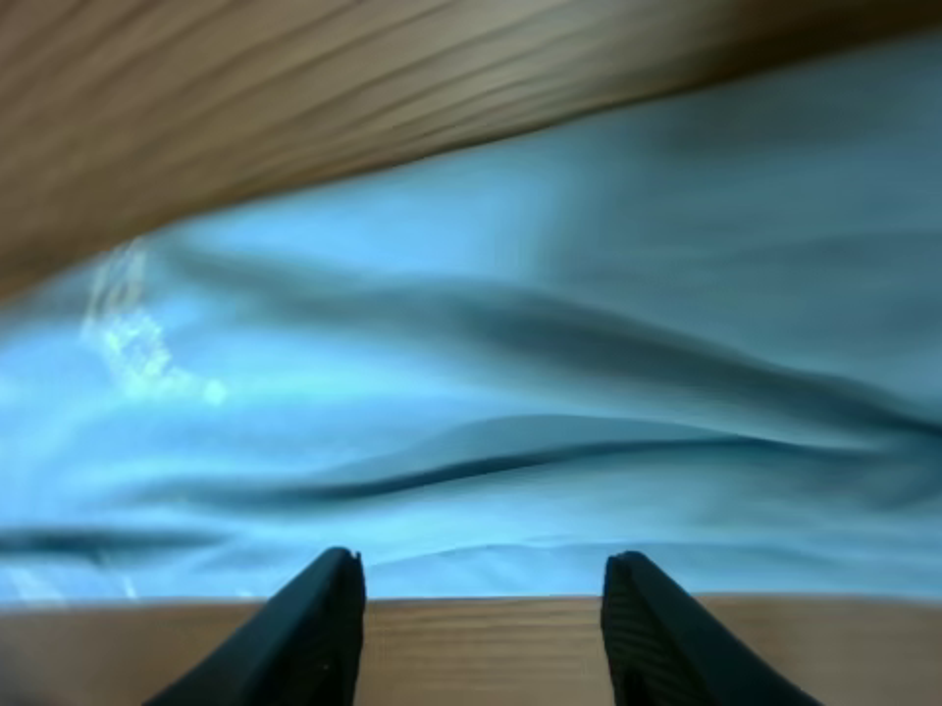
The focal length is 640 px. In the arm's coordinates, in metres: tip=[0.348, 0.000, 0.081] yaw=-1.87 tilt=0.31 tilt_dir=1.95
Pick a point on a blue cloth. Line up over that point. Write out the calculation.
Blue cloth: at (697, 330)
Spot straight below the gripper: (565, 290)
Gap right in the picture ≈ 0.034 m
Gap up in the picture ≈ -0.006 m
Picture right, in the arm's axes = (cos(yaw), sin(yaw)) = (cos(-1.87), sin(-1.87)) = (-0.295, -0.956)
Picture up, in the arm's axes = (-sin(yaw), cos(yaw)) = (0.956, -0.295)
Move = gap right × picture right + gap up × picture up = 0.034 × (-0.295, -0.956) + (-0.006) × (0.956, -0.295) = (-0.016, -0.031) m
Goal = tip + move = (0.348, 0.000) + (-0.016, -0.031) = (0.332, -0.031) m
Distance to move = √((-0.016)² + (-0.031)²) = 0.035 m
Lined up before moving (within 0.02 m)? 0.035 ≥ 0.02, so no
